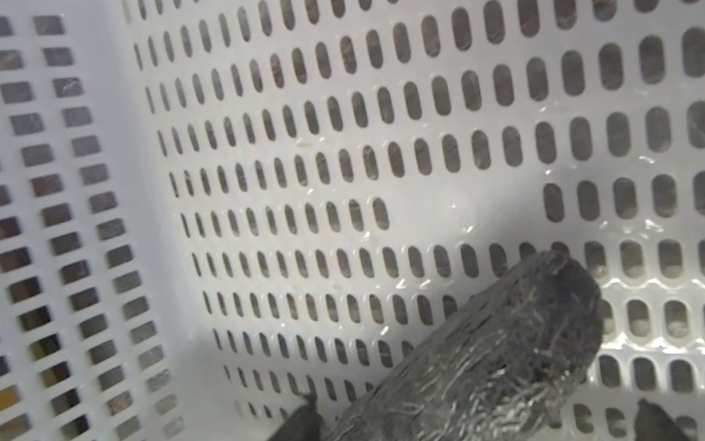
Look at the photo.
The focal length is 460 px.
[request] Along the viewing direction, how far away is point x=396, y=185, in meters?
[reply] 0.149 meters
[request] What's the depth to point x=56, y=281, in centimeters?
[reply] 20.7 centimeters
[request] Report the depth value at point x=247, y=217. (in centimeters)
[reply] 19.4 centimeters
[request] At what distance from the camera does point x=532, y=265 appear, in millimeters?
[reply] 117 millimeters
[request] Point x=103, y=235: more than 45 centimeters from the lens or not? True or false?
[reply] False
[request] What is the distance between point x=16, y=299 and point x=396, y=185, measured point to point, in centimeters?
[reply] 14.0 centimeters
